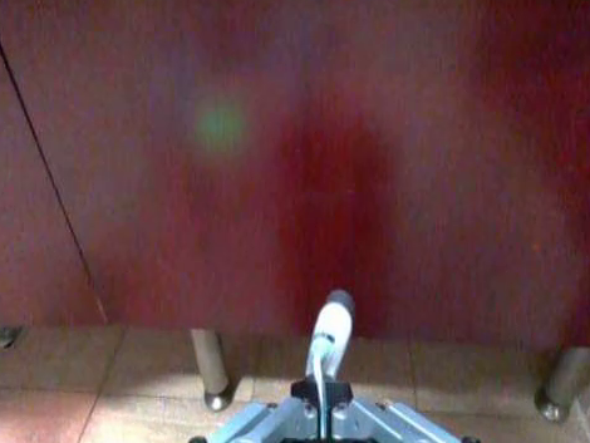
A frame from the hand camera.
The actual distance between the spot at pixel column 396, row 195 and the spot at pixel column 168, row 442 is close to 22.1 inches.
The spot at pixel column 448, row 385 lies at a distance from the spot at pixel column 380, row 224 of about 15.7 inches.
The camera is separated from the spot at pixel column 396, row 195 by 18.5 inches.
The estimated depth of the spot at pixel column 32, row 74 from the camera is 17.4 inches.
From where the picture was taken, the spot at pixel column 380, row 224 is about 19.3 inches away.
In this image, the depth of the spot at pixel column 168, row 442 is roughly 29.4 inches.
